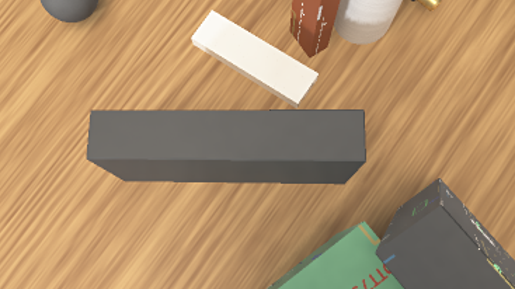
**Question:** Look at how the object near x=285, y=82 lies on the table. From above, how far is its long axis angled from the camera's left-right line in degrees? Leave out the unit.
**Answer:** 34

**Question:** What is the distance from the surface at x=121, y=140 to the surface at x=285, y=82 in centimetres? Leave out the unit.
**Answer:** 11.8

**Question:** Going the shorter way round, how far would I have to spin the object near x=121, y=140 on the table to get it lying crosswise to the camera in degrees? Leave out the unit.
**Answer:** 1

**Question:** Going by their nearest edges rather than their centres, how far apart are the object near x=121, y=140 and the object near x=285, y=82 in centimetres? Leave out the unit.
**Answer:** 2.3

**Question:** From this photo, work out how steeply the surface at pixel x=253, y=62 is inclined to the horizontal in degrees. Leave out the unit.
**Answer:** 0

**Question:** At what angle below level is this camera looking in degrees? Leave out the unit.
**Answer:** 76

